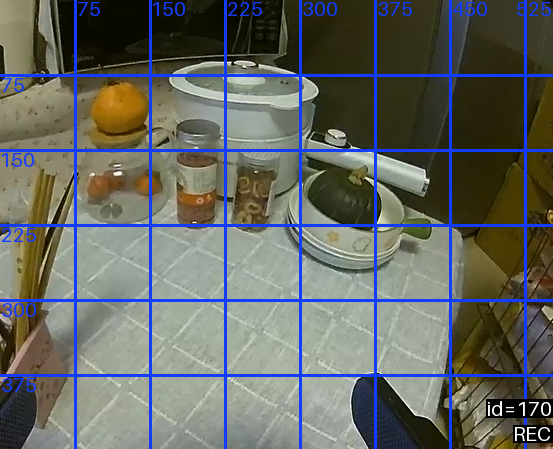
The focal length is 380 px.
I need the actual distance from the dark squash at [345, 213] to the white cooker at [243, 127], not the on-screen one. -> 18.0 cm
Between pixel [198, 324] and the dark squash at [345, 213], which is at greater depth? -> the dark squash at [345, 213]
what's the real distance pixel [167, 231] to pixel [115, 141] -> 14.8 cm
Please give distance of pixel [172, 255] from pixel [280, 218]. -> 18.4 cm
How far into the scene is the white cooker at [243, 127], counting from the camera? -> 51.4 cm
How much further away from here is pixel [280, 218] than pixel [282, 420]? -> 25.9 cm
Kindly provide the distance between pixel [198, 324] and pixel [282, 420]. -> 14.5 cm
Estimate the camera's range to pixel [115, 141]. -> 47.3 cm
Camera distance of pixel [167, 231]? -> 52.2 cm
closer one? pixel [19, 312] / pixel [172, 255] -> pixel [19, 312]
